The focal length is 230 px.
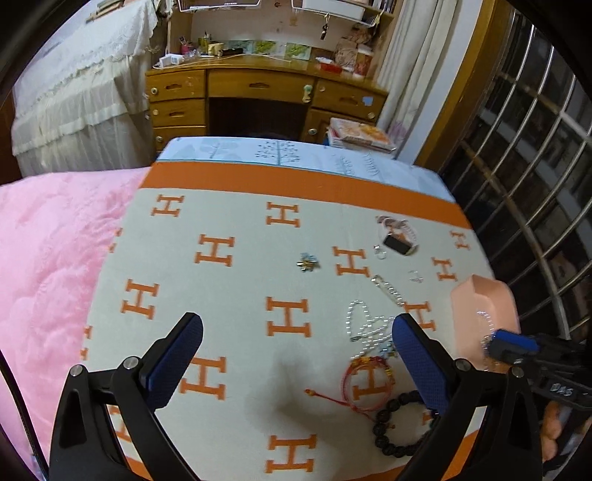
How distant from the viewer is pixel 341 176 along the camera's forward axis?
15.88 inches

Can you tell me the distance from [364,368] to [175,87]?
124.3 cm

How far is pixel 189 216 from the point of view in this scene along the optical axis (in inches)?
11.57

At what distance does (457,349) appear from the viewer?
0.773 feet

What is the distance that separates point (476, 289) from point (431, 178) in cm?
32.9

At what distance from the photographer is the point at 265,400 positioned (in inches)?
7.25

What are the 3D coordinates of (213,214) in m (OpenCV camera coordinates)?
(-0.113, -0.051, 0.302)

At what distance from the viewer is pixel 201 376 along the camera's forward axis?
0.186m

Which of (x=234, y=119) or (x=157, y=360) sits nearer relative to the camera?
(x=157, y=360)

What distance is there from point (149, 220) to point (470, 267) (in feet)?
1.789

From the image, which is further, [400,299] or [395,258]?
[395,258]

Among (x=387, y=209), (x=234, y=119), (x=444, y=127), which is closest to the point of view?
(x=387, y=209)

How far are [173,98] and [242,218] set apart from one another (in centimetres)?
101.0

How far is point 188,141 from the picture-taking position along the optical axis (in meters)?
0.409

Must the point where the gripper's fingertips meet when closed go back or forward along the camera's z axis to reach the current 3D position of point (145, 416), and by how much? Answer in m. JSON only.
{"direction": "back", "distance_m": 0.090}

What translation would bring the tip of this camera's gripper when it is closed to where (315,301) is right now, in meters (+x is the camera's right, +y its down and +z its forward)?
(0.023, 0.022, 0.124)

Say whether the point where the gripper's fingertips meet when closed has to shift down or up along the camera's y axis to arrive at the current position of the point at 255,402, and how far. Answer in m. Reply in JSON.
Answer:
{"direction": "down", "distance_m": 0.110}

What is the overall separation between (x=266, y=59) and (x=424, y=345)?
1.341 metres

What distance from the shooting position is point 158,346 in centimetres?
7.6

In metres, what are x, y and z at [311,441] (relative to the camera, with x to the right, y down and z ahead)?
(0.017, 0.185, 0.164)

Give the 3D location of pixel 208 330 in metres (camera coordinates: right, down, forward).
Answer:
(-0.090, 0.082, 0.214)

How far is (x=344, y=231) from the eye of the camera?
32.2 centimetres

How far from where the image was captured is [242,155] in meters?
0.396

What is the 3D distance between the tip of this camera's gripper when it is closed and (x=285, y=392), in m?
0.120

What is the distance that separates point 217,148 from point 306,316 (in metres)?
0.360

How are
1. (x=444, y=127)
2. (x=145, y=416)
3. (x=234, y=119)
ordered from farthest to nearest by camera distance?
(x=234, y=119)
(x=444, y=127)
(x=145, y=416)

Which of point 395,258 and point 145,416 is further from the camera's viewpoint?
point 395,258
